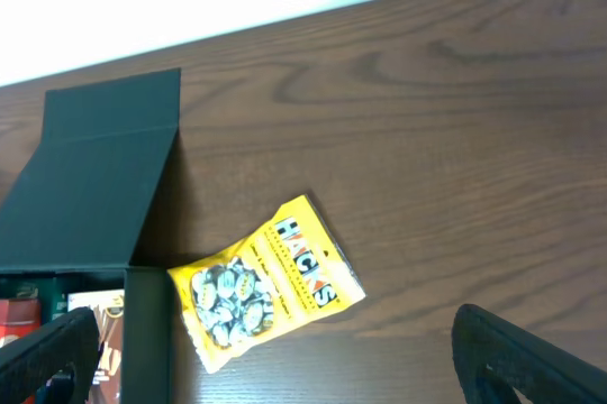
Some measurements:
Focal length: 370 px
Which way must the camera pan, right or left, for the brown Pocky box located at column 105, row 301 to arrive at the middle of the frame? left
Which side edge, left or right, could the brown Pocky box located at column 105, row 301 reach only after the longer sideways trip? right
